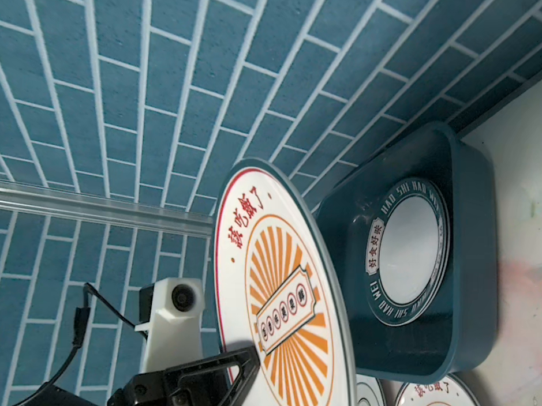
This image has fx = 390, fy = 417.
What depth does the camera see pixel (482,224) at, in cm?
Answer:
The distance from the camera to pixel (482,224) is 34 centimetres.
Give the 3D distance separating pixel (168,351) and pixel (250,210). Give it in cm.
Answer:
The distance from pixel (168,351) to pixel (250,210) is 13 centimetres.
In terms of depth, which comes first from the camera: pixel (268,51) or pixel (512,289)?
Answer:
In the depth comparison of pixel (268,51) and pixel (512,289), the closer one is pixel (512,289).
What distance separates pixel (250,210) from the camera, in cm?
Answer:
From the viewpoint of this photo, pixel (250,210) is 24 centimetres away.
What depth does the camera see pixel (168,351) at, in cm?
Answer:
The camera depth at pixel (168,351) is 31 centimetres.
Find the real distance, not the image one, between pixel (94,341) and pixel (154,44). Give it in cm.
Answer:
The vector from pixel (94,341) to pixel (154,44) has a length of 49 centimetres.
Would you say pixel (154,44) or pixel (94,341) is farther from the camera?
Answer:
When pixel (154,44) and pixel (94,341) are compared by camera distance, the farther is pixel (94,341).
